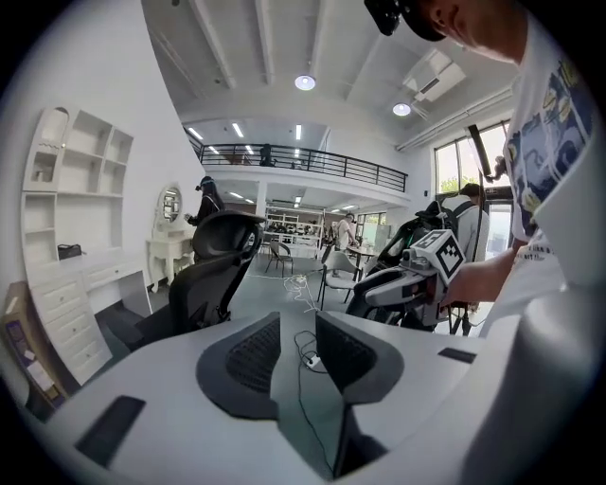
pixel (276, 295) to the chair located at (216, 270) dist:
1.90 metres
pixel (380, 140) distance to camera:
4.60 metres
